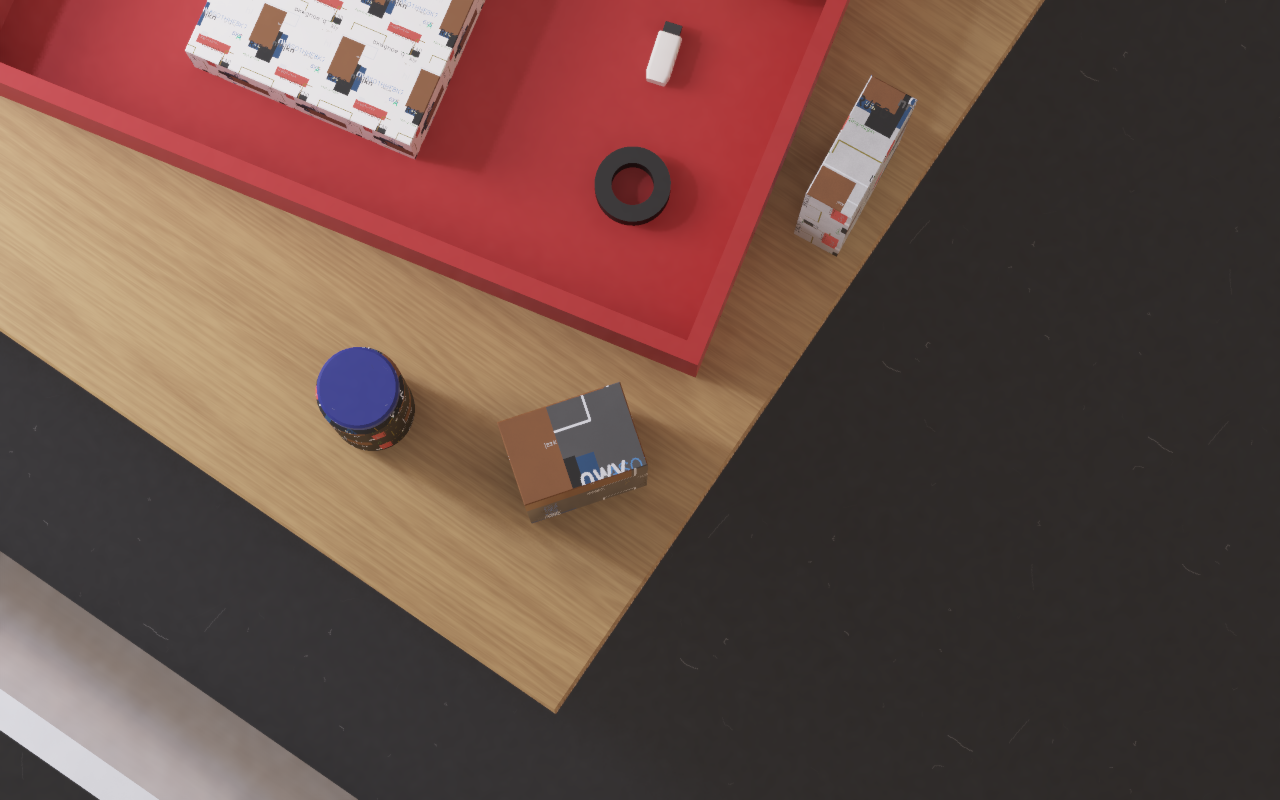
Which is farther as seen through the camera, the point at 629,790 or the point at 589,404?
the point at 629,790

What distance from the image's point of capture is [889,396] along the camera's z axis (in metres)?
3.265

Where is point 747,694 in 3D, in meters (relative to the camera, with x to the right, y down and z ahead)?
(0.106, 0.292, 3.231)

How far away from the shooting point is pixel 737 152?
2.458 metres

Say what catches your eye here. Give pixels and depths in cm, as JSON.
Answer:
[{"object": "box", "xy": [574, 452], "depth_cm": 227.2}]

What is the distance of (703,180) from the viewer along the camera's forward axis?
2456mm

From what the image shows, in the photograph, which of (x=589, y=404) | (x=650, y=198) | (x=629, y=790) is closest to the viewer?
(x=589, y=404)

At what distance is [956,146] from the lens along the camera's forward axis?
3.294 metres

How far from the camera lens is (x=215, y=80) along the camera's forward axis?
246.3cm

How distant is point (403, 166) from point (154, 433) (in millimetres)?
273

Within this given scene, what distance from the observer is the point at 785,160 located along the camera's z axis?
2461mm

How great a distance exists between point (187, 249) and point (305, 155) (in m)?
0.113

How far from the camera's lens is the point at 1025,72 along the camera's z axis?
10.837ft

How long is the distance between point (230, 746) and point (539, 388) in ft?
1.708

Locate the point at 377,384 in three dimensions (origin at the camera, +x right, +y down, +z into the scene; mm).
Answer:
(-185, -11, 2295)

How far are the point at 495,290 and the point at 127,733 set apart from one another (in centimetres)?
43.1

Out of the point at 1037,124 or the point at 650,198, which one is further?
the point at 1037,124

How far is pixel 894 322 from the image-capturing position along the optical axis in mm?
3274
